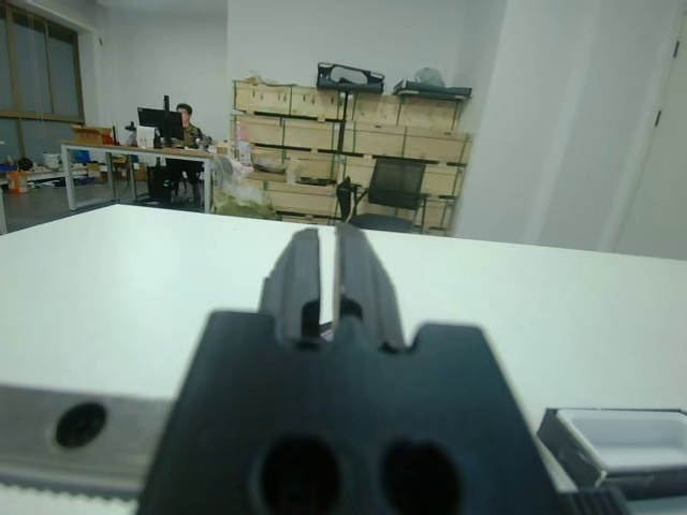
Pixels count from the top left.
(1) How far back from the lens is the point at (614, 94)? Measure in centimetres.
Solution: 212.2 centimetres
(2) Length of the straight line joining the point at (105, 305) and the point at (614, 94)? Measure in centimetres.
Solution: 308.8 centimetres
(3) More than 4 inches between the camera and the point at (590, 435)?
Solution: yep
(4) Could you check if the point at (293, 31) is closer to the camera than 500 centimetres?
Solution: yep
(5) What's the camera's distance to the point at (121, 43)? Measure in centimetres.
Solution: 401.5 centimetres
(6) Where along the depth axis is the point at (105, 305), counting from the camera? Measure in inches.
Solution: 12.6 inches
